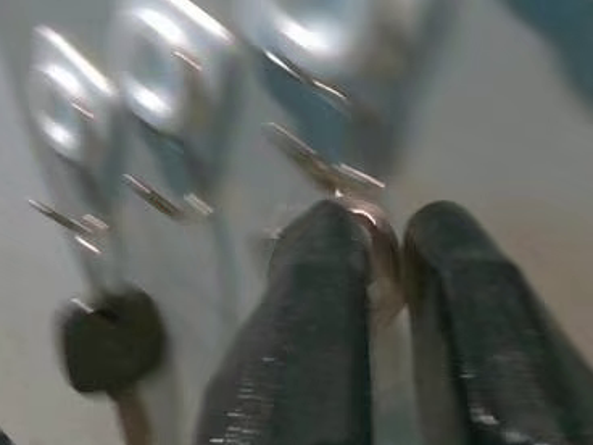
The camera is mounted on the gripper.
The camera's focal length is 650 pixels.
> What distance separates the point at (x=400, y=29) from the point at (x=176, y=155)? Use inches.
approx. 3.5 inches
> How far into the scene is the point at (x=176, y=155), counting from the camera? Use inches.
approx. 7.3 inches
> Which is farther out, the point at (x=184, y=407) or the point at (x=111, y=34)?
the point at (x=184, y=407)
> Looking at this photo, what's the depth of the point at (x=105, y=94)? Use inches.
approx. 8.0 inches
